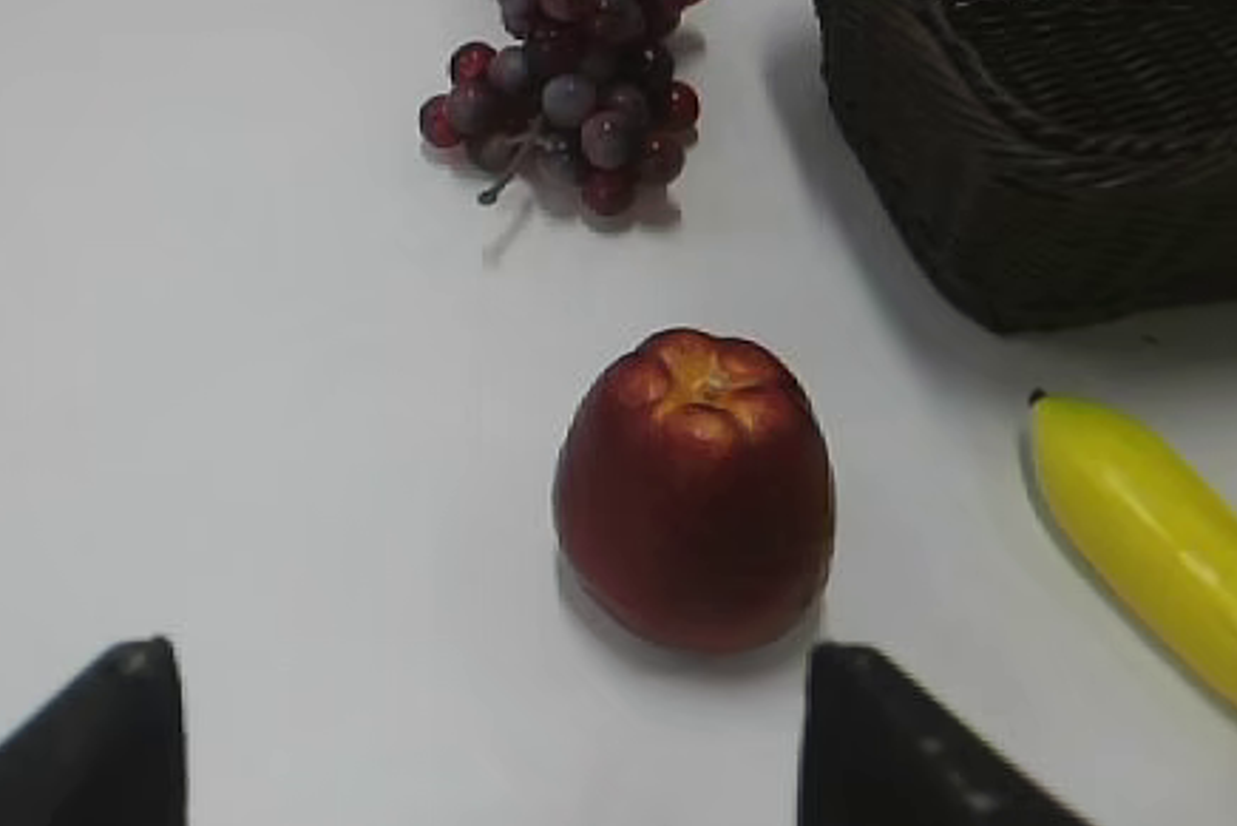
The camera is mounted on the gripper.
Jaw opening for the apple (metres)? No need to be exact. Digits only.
0.07
